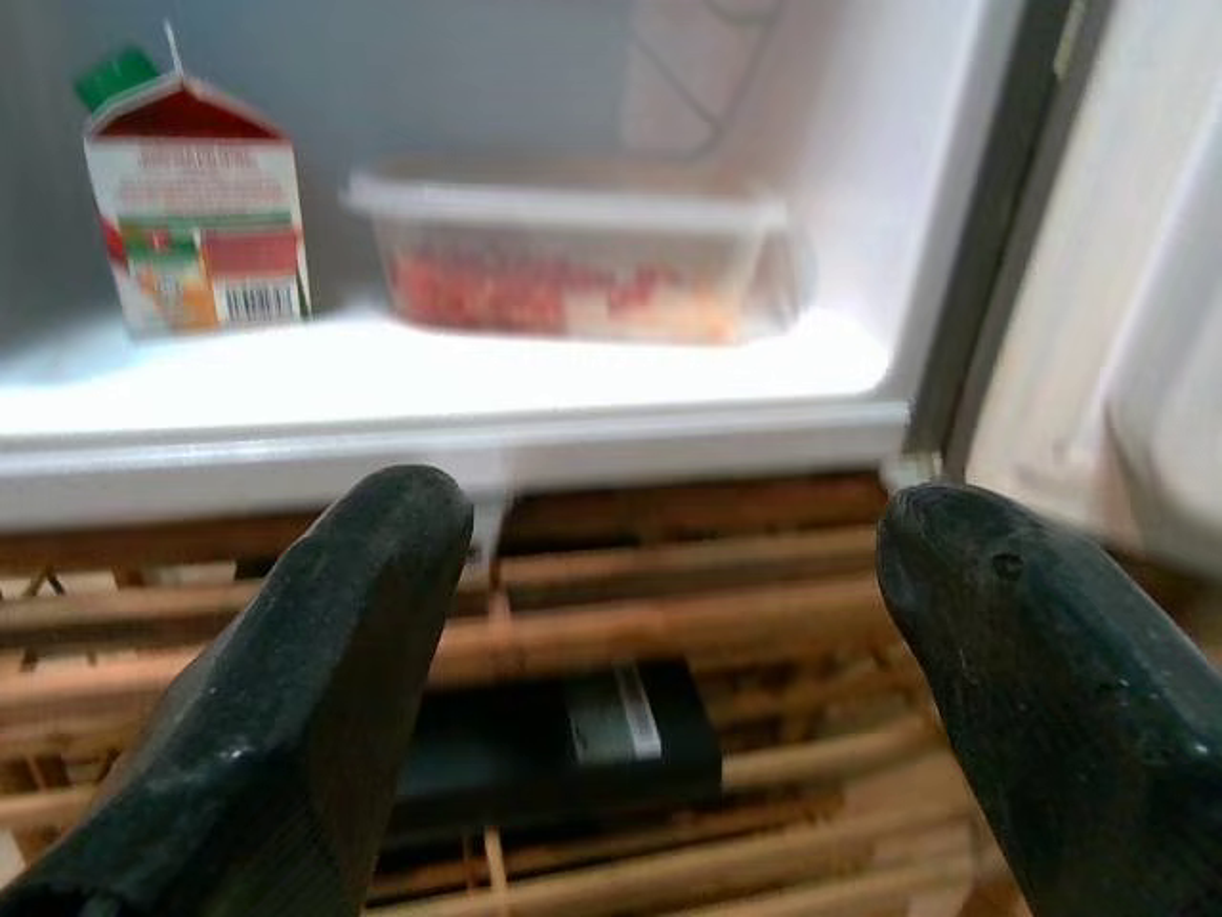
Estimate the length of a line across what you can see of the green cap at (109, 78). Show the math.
Actual size ≈ 2.8 cm
Endpoints: (79, 96), (147, 58)
Apparent size = √((147 - 79)² + (96 - 58)²) = 78 px
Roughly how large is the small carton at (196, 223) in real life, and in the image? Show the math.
Actual size ≈ 9.3 cm
Endpoints: (179, 69), (209, 327)
Apparent size = √((209 - 179)² + (327 - 69)²) = 260 px
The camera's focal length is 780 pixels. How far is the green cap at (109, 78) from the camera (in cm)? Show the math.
Depth = focal length × actual size / apparent size = 780 × 2.8 / 78 = 28.0 cm
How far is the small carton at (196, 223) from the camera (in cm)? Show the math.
Depth = focal length × actual size / apparent size = 780 × 9.3 / 260 = 27.9 cm
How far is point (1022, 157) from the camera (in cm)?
25.9
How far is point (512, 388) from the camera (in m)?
0.29
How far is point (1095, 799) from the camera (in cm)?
6.3
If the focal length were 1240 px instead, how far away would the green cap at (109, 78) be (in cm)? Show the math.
Depth = focal length × actual size / apparent size = 1240 × 2.8 / 78 = 44.5 cm
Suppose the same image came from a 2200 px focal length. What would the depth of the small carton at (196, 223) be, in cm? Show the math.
Depth = focal length × actual size / apparent size = 2200 × 9.3 / 260 = 78.7 cm
